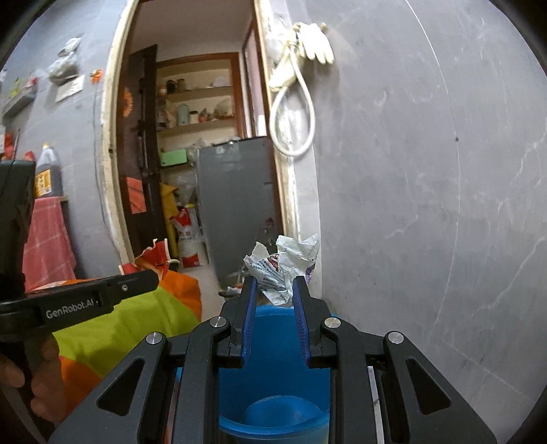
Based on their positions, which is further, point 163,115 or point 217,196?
point 163,115

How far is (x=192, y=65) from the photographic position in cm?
159.8

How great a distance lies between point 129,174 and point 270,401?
1629mm

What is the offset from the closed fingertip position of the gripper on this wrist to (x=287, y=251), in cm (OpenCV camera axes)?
(0.9, -2.1, 0.5)

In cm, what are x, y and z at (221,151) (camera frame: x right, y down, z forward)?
(-27.3, -41.7, 107.8)

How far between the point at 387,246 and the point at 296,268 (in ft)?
1.601

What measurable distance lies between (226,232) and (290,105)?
2.456 ft

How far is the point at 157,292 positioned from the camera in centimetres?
29.0

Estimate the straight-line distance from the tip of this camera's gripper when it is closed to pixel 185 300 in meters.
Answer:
0.295

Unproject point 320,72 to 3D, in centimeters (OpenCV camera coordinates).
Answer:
(18.0, -57.1, 60.4)

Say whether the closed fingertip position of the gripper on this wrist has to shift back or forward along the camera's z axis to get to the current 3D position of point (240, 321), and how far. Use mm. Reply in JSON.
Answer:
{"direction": "back", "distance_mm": 48}

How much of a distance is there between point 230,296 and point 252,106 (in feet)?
5.358

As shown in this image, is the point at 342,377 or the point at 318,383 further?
the point at 318,383

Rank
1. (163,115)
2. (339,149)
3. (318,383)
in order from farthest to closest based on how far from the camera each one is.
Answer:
(163,115) > (339,149) > (318,383)

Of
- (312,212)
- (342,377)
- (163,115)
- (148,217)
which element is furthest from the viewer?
(163,115)

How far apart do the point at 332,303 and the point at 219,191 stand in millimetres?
812

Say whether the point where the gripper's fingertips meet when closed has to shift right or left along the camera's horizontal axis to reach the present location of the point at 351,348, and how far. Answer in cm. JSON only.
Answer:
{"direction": "right", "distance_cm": 2.7}

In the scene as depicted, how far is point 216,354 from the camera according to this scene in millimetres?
64

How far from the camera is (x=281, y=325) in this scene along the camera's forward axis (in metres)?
0.373

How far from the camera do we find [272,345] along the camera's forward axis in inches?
14.93

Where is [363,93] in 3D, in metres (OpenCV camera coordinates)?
(0.257, -0.375, 0.458)

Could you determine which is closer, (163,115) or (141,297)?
(141,297)

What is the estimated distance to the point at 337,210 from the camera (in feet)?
2.417

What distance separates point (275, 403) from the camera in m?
0.374

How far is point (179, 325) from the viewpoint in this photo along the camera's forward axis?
0.283 metres

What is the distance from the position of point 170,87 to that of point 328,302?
230.9 cm

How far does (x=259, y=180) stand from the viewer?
1.175 meters
